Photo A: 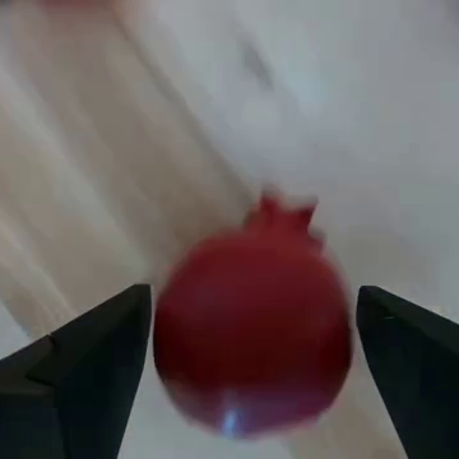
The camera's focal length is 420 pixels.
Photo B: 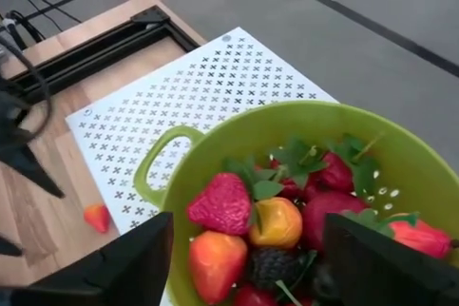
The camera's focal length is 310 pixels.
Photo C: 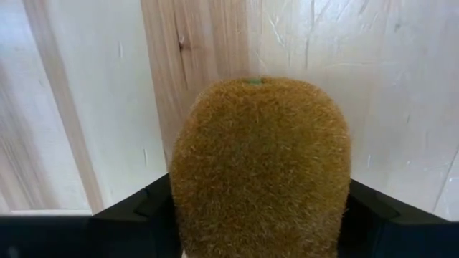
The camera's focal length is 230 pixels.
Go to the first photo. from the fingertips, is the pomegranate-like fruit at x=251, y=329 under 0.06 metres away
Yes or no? Yes.
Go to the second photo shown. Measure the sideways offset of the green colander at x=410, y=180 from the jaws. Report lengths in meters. right: 0.095
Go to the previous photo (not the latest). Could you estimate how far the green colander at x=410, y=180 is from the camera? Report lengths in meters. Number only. 0.169
